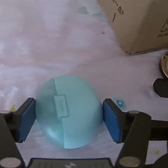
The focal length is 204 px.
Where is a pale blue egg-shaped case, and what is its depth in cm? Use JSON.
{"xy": [70, 111], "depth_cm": 13.4}
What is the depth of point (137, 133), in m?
0.079
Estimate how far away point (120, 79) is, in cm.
18.6
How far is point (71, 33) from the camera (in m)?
0.212
